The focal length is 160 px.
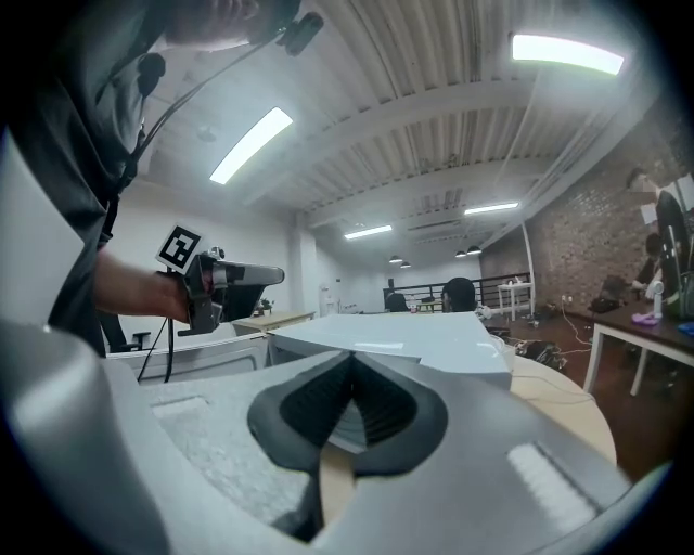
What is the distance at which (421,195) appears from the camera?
8.626 feet

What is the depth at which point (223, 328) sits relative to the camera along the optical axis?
6.880ft

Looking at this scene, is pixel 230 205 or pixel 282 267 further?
pixel 282 267

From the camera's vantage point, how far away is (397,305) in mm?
3544

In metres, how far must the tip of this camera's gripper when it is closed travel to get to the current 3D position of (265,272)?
0.176

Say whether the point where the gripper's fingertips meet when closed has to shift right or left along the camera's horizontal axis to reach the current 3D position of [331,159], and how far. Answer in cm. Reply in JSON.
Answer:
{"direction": "left", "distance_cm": 27.7}

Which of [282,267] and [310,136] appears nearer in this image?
[310,136]

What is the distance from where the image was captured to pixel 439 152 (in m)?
1.953

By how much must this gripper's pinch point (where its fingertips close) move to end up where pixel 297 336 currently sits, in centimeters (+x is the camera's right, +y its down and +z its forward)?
(-10.0, 7.5, 20.4)

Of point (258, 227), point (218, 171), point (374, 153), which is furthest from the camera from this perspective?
point (258, 227)

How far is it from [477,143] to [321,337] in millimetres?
3077

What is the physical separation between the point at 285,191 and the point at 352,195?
1.298 m

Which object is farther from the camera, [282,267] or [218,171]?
[282,267]

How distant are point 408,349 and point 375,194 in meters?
3.176

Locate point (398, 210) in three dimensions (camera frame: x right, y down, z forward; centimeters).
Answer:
(119.3, -155.7, 389.2)

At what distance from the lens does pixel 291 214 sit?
349.4 cm

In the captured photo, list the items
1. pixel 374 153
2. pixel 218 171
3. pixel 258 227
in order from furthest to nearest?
1. pixel 258 227
2. pixel 374 153
3. pixel 218 171

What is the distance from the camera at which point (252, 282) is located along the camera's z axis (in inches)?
8.40

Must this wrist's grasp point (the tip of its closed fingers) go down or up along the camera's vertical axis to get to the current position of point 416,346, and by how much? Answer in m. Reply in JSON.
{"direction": "down", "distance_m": 0.042}

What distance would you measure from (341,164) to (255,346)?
8.645ft

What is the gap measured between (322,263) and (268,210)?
6.332ft

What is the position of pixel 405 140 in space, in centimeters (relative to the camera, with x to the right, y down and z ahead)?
(72.0, -176.7, 178.5)

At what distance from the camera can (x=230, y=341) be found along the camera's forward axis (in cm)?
26.4

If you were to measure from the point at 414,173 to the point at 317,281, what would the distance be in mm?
2979

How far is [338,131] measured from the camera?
1492 millimetres

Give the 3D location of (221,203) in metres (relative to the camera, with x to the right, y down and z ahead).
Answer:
(-2.095, -1.133, 2.153)

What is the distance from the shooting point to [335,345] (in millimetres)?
245
